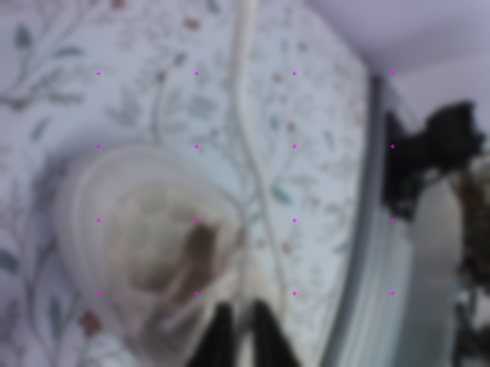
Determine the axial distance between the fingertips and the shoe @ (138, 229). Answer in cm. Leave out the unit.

2.8

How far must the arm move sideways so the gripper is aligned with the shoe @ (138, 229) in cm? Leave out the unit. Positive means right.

-4.8

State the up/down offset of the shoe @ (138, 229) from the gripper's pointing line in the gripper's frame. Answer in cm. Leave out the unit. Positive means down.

-1.9

